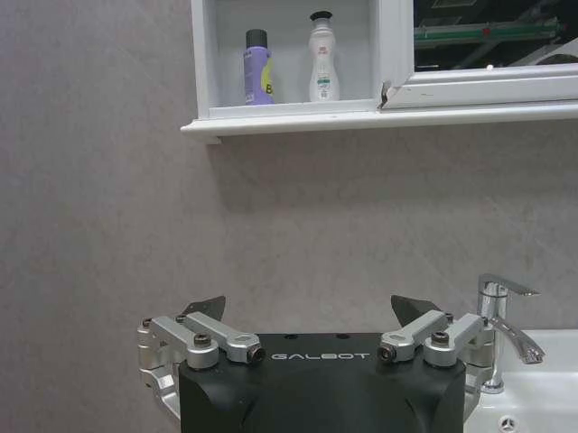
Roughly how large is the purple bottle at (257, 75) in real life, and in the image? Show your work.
Actual size ≈ 11.9 cm
Edge pixels: (255, 29), (259, 103)
Size in pixels = √((259 - 255)² + (103 - 29)²) = 74 px
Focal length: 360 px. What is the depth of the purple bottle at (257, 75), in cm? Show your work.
Depth = focal length · actual size / size in pixels = 360 · 11.9 / 74 = 57.9 cm
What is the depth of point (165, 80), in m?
0.648
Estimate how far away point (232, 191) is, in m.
0.656
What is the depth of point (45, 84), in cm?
66.4
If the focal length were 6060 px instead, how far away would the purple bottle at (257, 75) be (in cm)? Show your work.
Depth = focal length · actual size / size in pixels = 6060 · 11.9 / 74 = 974.5 cm
